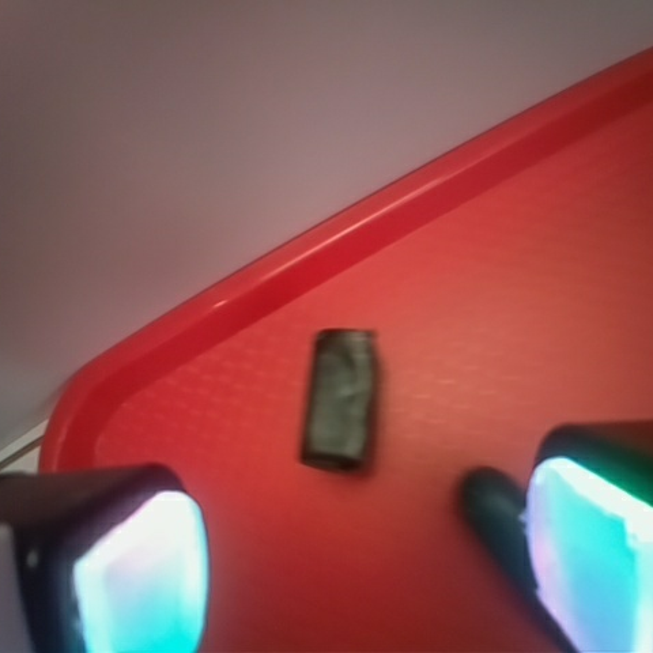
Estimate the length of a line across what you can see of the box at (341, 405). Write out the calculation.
True span ≈ 4.9 cm
Edge pixels: (335, 471), (348, 329)
Apparent span = √((348 - 335)² + (471 - 329)²) = 143 px
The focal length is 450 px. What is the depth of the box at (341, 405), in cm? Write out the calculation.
Depth = focal length · true span / apparent span = 450 · 4.9 / 143 = 15.4 cm
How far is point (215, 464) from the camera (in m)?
0.192
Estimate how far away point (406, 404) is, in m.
0.189
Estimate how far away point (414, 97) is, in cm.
17.0
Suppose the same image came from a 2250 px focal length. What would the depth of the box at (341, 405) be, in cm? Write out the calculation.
Depth = focal length · true span / apparent span = 2250 · 4.9 / 143 = 77.1 cm
